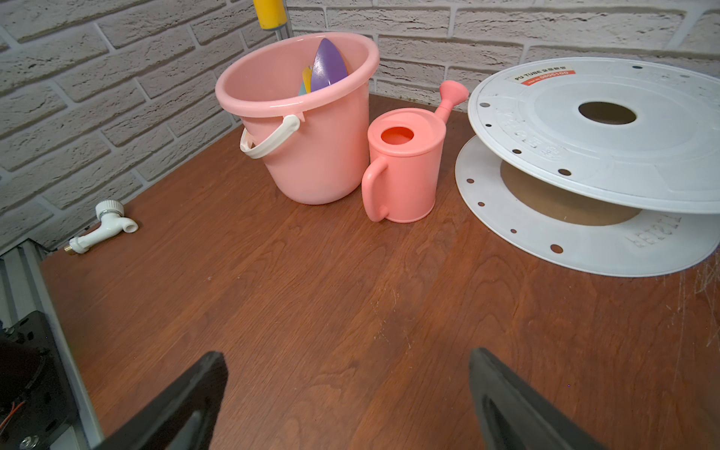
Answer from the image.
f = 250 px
sideways offset the purple trowel at pixel [329, 64] vs gripper
In inches, please. -> 1.2 to the left
how far do the fingers have to go forward to get to the purple trowel at pixel [329, 64]
In inches, please. -> 13.6
